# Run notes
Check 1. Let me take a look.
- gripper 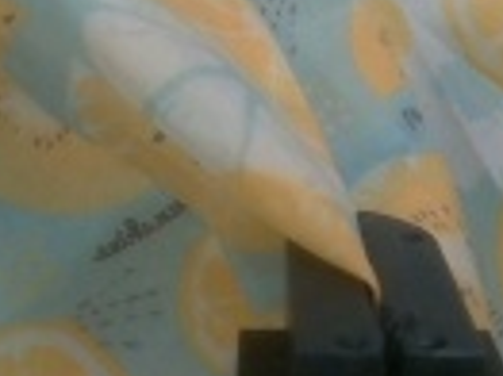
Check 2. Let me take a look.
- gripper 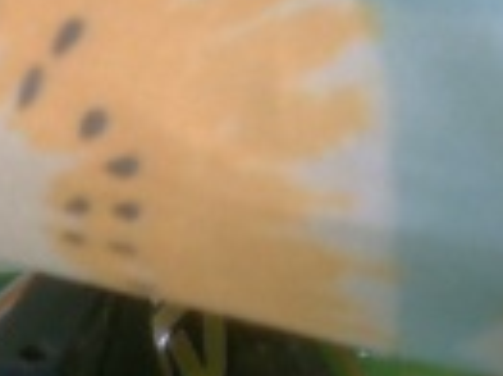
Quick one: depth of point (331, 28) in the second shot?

5.6 cm

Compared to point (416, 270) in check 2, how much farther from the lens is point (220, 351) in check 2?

4.9 cm

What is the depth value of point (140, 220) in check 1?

13.7 cm

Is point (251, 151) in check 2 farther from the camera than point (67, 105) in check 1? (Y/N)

N

